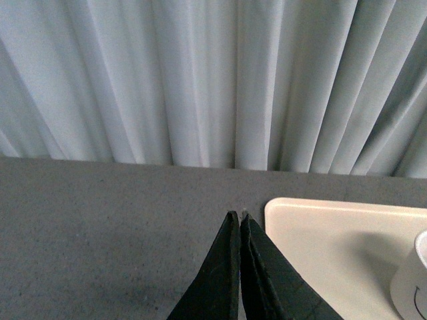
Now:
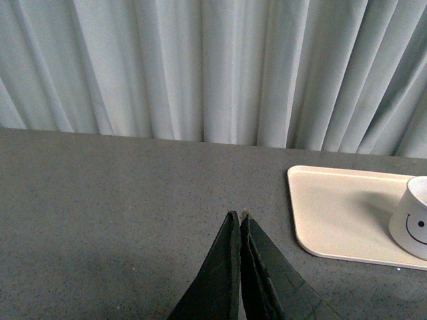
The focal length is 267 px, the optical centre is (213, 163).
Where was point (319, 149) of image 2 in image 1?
[306, 171]
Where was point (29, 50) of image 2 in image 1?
out of view
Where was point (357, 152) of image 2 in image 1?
[352, 173]
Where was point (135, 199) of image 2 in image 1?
[71, 253]
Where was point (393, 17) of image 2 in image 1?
[394, 11]
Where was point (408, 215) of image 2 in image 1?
[417, 287]
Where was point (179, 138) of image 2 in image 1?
[142, 161]
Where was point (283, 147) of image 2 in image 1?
[264, 169]
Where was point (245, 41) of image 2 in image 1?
[210, 45]
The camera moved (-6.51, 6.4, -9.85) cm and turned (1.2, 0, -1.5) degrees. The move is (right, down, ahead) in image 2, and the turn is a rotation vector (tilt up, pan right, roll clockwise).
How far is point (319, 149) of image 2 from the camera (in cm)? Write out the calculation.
Same point in image 1: (306, 171)
Lens distortion: small
Corrected for the turn = (306, 171) rotated by (-1.2, 0, 1.5) degrees = (306, 179)
Parallax in y = 179 − 149 = 30 px
Pixels from centre = 179 − 163 = 16 px
Depth = (focal length × move down − pixels from centre × move ahead) / parallax = (267 × 6.4 − 16 × (-9.85)) / 30 = (1708.8 − (-157.6)) / 30 = 1866.4 / 30 = 62.2 cm
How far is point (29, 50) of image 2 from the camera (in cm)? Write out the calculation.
Same point in image 1: out of view, so can't triangulate
Depth by eye ≈ 56.7 cm
